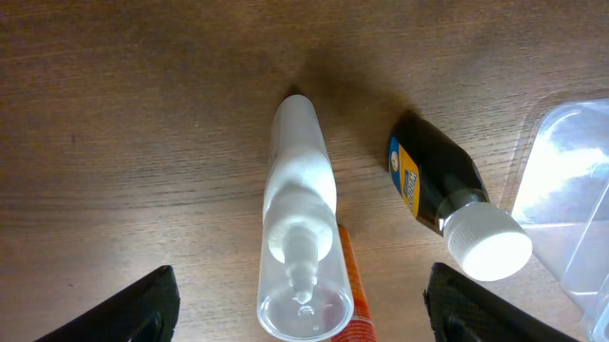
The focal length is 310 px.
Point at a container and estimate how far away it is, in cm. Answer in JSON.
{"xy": [561, 203], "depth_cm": 25.7}
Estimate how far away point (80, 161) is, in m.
0.223
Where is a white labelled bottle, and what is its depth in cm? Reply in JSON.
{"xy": [305, 297], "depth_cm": 9.2}
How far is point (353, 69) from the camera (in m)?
0.199
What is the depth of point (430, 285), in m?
0.094
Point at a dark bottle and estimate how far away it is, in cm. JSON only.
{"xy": [436, 179], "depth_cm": 15.9}
